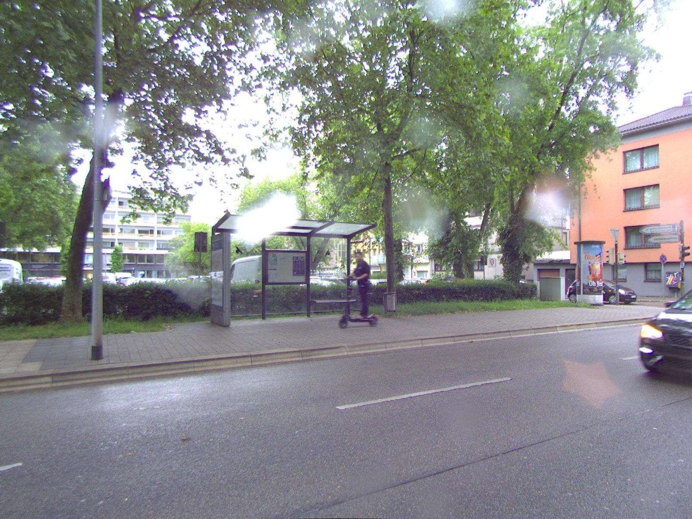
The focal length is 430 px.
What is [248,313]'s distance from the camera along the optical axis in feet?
42.8

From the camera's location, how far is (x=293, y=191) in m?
41.9

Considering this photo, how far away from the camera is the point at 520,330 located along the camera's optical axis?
1151 cm

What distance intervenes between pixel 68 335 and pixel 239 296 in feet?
20.4

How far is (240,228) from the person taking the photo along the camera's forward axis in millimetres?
12494

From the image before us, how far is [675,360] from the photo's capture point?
6.01 meters

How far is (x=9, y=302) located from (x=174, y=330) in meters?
5.15

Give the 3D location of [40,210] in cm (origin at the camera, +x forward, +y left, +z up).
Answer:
(4926, 3534, 547)

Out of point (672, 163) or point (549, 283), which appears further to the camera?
point (672, 163)

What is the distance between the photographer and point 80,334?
29.5ft

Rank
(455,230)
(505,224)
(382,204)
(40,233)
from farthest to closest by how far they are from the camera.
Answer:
(40,233) > (455,230) > (505,224) > (382,204)

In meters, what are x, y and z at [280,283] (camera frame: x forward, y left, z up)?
(15.65, 2.41, -0.86)

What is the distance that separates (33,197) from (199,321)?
4577cm

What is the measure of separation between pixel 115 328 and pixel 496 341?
343 inches

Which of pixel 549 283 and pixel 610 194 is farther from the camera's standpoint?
pixel 610 194

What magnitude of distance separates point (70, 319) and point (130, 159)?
22.2 ft

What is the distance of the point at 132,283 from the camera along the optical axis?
41.5ft

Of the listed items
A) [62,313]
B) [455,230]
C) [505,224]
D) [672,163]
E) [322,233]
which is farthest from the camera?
[672,163]

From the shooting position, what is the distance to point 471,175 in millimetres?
17077

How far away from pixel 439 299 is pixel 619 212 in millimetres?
22532

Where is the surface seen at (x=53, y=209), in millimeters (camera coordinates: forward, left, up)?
(47456, 32618, 5339)

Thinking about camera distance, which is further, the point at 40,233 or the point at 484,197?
the point at 40,233

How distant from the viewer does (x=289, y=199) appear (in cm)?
4065
